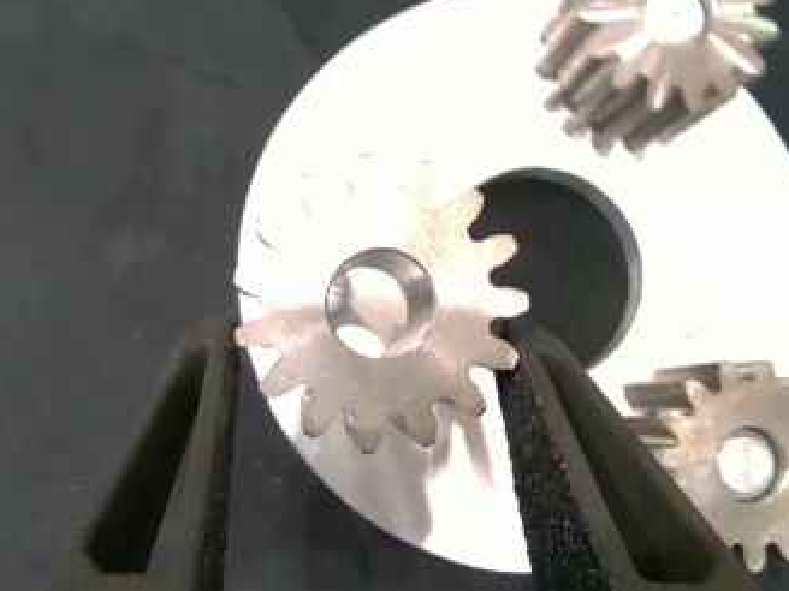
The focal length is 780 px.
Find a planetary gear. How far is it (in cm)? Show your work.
Location: (655, 34)
Edge pixels: (547, 44), (763, 44)
Apparent size = 763 - 547 = 216 px
True size ~ 4.3 cm
Distance from the camera = focal length * true size / apparent size = 780 * 4.3 / 216 = 15.5 cm
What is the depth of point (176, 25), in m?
0.188
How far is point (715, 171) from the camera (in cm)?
18.3
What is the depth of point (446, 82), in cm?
17.9
